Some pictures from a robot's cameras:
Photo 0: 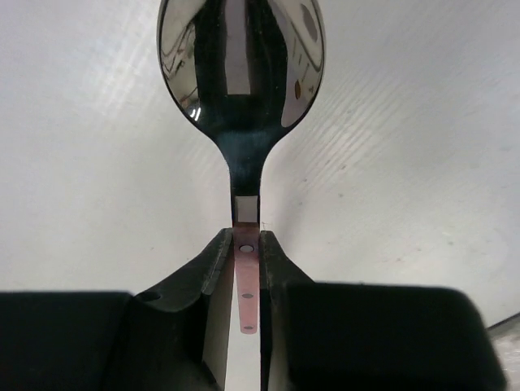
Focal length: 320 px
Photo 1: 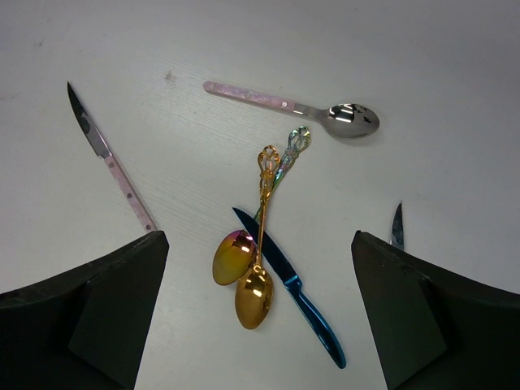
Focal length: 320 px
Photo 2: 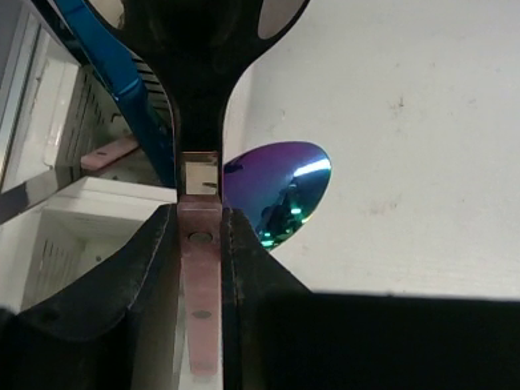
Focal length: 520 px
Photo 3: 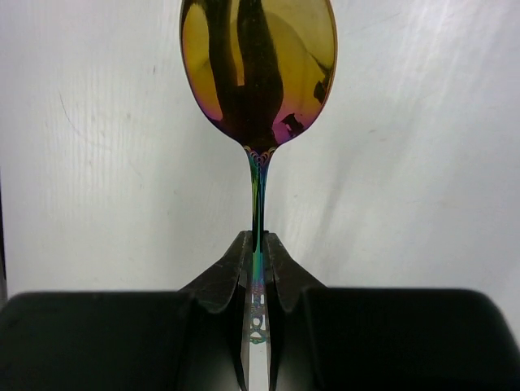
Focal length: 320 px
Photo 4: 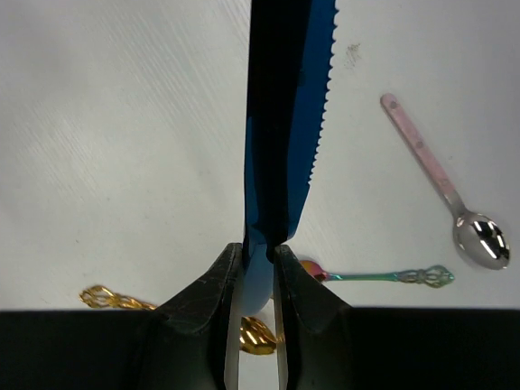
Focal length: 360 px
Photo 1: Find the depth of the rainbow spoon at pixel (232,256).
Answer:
About 0.356 m.
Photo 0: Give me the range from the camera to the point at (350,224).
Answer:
0.205 m or so.
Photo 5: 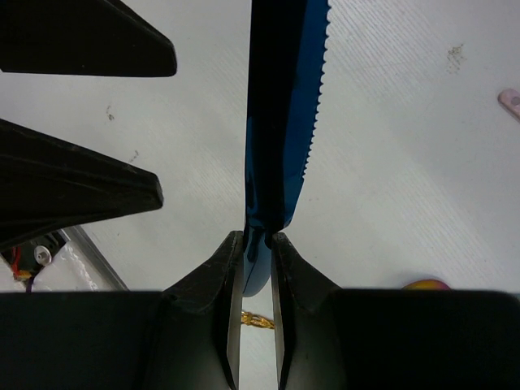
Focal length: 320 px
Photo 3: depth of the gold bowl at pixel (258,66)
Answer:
Roughly 0.099 m.
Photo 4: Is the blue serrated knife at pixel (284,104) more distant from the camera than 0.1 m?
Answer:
no
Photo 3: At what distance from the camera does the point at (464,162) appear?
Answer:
It's 0.184 m away.
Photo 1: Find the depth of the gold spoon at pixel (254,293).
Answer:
0.351 m or so.
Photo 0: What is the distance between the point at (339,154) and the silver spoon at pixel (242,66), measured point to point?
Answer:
About 0.093 m.
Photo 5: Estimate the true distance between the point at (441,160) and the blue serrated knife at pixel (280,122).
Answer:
I'd say 0.252 m.
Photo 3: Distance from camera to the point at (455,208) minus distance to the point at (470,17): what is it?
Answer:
Just about 0.028 m.
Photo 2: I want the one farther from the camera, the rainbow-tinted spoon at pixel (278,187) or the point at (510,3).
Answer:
the point at (510,3)
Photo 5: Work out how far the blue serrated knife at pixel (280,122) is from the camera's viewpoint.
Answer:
Around 0.089 m.
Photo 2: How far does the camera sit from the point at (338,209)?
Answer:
0.393 m.
